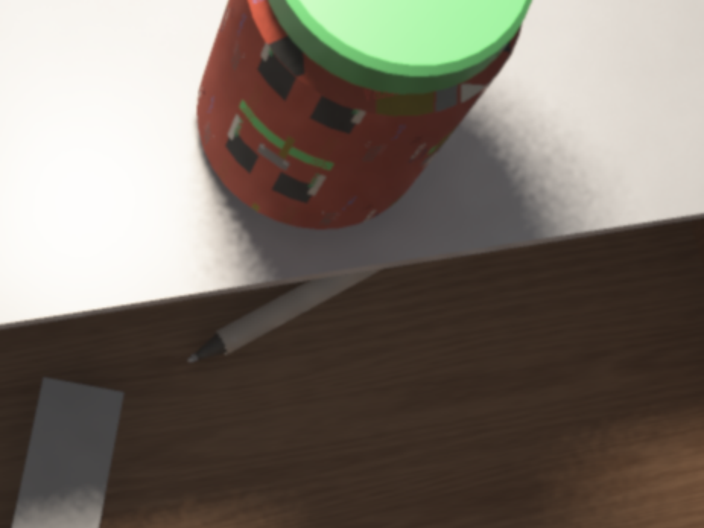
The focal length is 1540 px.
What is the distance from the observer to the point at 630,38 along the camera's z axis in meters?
0.519

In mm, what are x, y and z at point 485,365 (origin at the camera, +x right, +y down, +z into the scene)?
(53, 40, 616)

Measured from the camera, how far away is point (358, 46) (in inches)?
14.26

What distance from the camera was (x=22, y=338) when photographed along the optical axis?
0.576 meters

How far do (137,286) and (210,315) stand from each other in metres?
0.142

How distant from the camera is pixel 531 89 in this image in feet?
1.655

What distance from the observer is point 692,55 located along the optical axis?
522 mm

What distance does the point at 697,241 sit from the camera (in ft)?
2.140

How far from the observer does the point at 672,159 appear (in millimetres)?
509

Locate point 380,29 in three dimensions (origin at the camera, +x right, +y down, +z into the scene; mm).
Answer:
(7, -56, 365)

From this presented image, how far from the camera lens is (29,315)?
445 mm

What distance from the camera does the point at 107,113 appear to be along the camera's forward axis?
46.8 centimetres

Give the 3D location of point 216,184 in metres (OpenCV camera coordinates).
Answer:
(-0.042, -0.024, 0.470)
